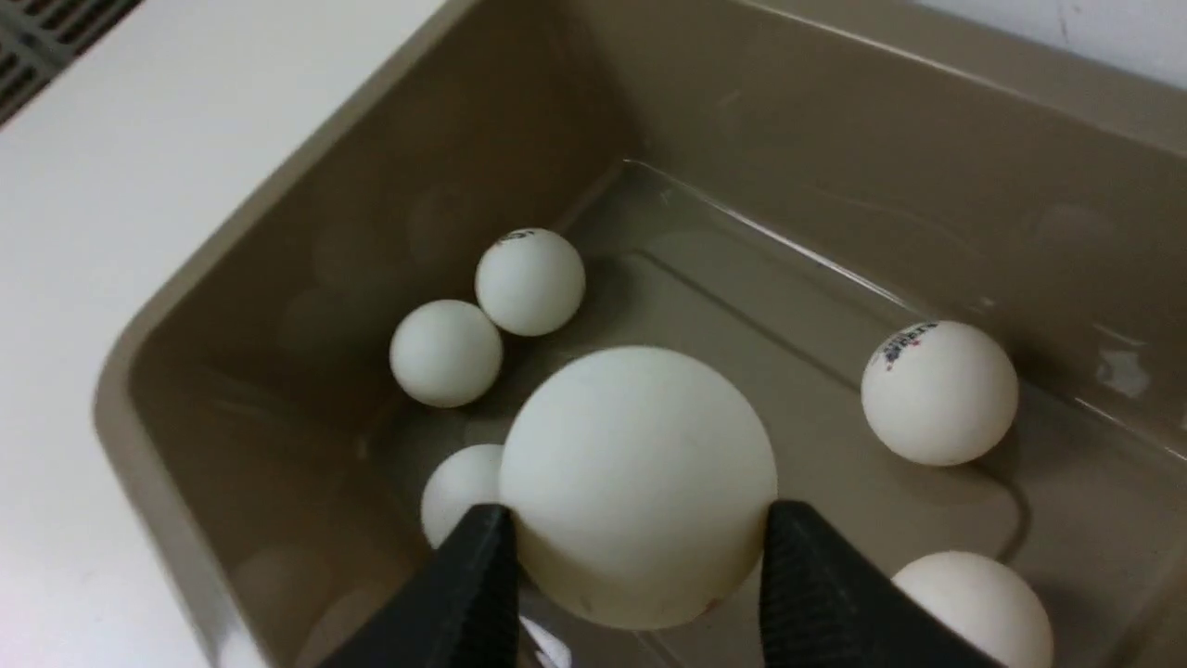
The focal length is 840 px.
| the white table tennis ball at (636, 476) width across | 3.6 centimeters |
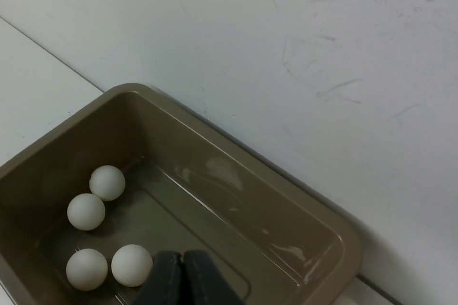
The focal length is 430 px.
| the plain ball at (87, 265) width across | 4.0 centimeters |
